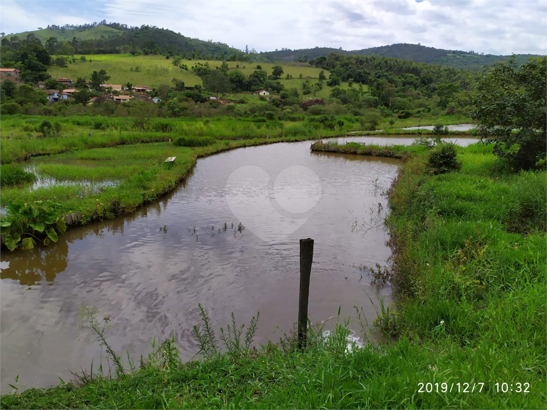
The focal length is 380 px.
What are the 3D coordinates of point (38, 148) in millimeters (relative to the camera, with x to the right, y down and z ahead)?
(-10213, -2452, 16328)

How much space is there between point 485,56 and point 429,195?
6416 centimetres

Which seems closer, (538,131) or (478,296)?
(478,296)

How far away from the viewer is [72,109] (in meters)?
31.8

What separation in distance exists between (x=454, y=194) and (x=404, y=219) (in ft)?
3.55

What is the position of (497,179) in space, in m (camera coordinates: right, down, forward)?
(5.25, -0.60, 8.82)

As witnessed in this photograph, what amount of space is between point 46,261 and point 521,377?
7022 millimetres

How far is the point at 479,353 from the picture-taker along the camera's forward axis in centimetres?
299

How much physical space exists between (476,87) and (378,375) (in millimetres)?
9960

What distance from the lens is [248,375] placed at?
10.3ft

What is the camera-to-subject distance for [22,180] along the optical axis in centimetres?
1112

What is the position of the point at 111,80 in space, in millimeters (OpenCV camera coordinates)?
(-23379, -17910, 54125)

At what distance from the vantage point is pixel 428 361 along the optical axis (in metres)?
2.97

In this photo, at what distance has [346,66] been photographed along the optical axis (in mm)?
70938

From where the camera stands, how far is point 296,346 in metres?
3.72

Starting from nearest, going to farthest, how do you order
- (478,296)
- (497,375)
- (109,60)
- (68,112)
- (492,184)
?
(497,375), (478,296), (492,184), (68,112), (109,60)

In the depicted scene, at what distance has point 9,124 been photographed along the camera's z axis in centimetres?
2284

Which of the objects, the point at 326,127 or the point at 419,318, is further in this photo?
the point at 326,127

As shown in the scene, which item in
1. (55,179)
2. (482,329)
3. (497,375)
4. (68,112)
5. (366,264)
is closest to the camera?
(497,375)

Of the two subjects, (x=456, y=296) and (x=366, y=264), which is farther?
(x=366, y=264)

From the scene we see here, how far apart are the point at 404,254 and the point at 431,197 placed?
8.14 ft

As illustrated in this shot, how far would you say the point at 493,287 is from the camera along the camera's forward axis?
14.3 ft

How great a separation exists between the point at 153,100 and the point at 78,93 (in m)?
7.13
